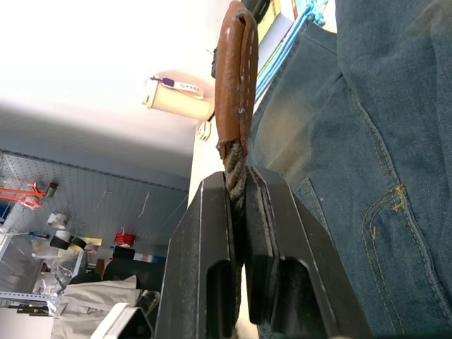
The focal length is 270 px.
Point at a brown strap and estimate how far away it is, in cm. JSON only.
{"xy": [237, 44], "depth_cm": 7.0}
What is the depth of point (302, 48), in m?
0.387
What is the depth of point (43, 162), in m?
0.827
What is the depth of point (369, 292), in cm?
20.3
